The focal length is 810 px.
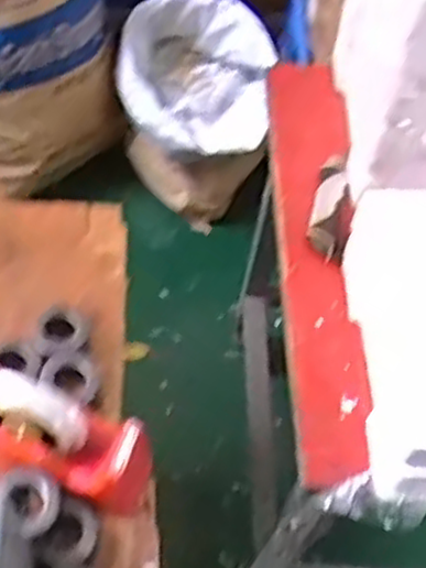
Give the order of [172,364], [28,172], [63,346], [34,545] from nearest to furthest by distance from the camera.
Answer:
1. [34,545]
2. [63,346]
3. [172,364]
4. [28,172]

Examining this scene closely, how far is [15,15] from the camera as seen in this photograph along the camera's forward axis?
144.7cm

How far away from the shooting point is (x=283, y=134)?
1.022 m

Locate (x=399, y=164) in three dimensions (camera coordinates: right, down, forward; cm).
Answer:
(19.6, -12.7, 88.9)

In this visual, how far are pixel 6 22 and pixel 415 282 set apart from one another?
975 millimetres

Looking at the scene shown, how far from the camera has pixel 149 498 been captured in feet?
2.540

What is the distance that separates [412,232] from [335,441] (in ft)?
0.727

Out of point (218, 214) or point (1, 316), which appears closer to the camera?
point (1, 316)

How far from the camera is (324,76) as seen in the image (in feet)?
3.600

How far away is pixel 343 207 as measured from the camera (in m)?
0.969

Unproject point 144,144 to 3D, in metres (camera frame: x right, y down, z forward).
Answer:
(-0.141, -0.285, 1.662)

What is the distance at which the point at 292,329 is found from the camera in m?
0.855

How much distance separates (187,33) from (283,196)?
30.12 inches

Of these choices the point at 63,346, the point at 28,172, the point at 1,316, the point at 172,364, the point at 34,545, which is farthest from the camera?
the point at 28,172

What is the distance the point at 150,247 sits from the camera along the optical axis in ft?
5.974

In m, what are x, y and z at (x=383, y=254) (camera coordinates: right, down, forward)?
(0.173, -0.030, 0.854)

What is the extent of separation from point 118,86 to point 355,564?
0.983 meters

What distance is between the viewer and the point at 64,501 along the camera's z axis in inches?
28.57

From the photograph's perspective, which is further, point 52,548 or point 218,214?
point 218,214

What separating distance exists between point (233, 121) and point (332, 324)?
2.614 ft

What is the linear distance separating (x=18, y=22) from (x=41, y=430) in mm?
980

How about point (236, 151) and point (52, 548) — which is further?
point (236, 151)

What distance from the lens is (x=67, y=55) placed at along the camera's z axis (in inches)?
60.04
